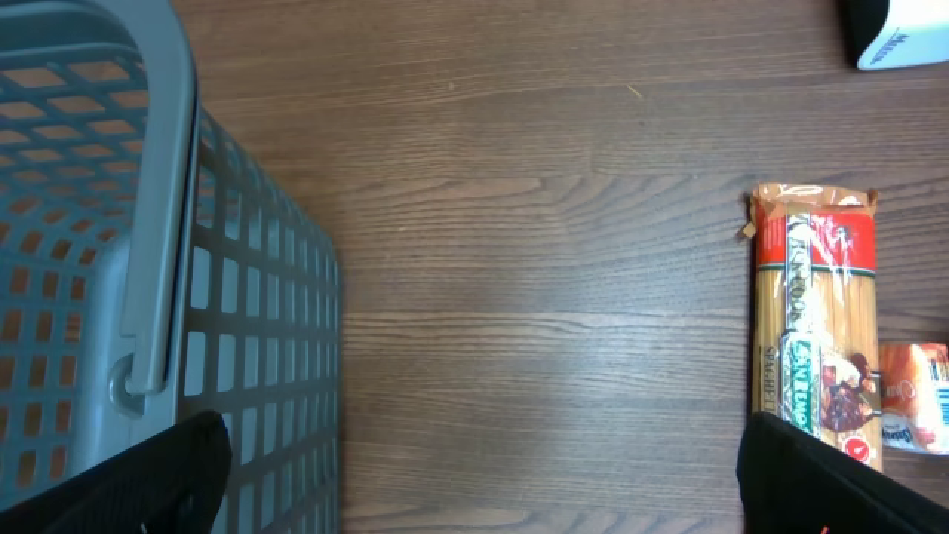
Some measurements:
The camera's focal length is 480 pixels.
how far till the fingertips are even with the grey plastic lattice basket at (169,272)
About 0.071m

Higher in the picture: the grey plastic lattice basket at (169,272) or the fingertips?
The grey plastic lattice basket at (169,272)

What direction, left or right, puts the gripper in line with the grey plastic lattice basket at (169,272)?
Left

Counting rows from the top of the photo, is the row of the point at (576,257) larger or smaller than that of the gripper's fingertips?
Smaller

